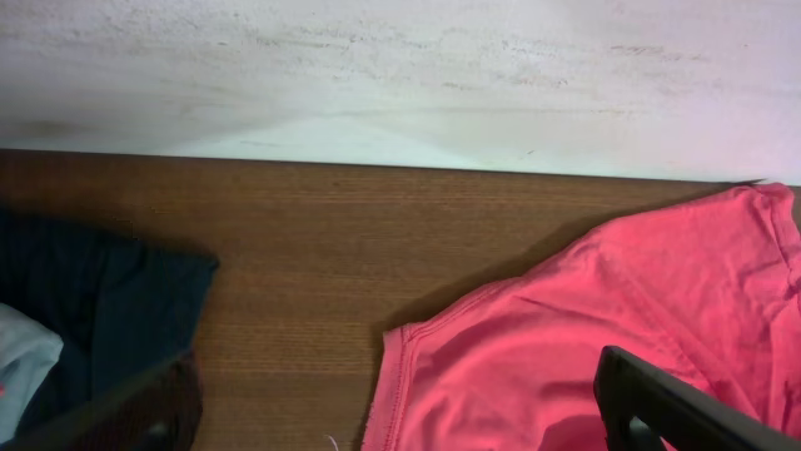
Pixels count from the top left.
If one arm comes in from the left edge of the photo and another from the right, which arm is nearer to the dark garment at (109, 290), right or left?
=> Left.
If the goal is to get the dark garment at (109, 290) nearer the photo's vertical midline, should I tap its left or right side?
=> Left.
